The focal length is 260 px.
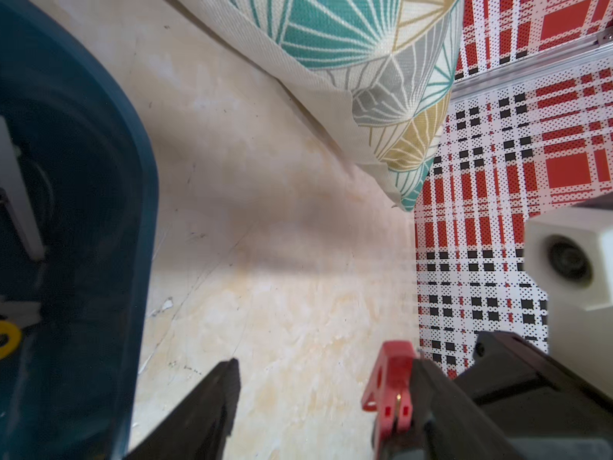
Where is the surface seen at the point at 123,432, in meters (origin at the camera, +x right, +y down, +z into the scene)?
(-0.060, 0.063, 0.091)

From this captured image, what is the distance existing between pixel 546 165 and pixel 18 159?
828 millimetres

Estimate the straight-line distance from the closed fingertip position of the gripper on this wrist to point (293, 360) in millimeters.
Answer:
179

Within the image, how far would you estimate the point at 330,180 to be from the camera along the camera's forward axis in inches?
13.29

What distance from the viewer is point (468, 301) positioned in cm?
63.2

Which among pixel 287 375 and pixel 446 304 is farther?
pixel 446 304

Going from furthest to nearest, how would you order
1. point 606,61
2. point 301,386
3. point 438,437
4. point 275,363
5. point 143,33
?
1. point 606,61
2. point 301,386
3. point 275,363
4. point 143,33
5. point 438,437

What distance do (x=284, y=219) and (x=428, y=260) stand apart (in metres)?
0.58

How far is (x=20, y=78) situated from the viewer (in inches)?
3.84

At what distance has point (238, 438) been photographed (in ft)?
0.66

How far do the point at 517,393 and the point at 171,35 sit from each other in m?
0.28

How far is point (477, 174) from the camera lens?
2.152 feet

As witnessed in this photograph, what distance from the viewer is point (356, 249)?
1.276ft

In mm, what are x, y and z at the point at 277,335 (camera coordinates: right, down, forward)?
(-26, 92, 244)

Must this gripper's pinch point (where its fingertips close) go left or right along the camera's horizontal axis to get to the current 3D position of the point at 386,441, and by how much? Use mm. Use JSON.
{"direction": "right", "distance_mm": 26}

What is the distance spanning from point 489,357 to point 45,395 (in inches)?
7.98

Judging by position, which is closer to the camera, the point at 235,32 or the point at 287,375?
the point at 235,32

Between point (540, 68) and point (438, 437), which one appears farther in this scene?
point (540, 68)

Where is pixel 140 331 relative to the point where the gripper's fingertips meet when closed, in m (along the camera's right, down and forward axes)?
(-0.066, -0.016, 0.001)

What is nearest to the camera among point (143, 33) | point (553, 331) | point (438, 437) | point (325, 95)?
point (438, 437)

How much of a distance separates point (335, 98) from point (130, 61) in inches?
5.34

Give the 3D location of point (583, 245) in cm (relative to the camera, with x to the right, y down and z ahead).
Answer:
(10.2, 0.6, 8.8)

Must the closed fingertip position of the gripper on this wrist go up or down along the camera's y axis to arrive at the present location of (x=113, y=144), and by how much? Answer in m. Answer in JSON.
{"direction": "up", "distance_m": 0.080}

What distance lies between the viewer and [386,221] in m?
0.51

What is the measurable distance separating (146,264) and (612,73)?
907 millimetres

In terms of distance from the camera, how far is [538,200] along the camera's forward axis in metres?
0.57

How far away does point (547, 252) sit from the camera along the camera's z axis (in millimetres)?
104
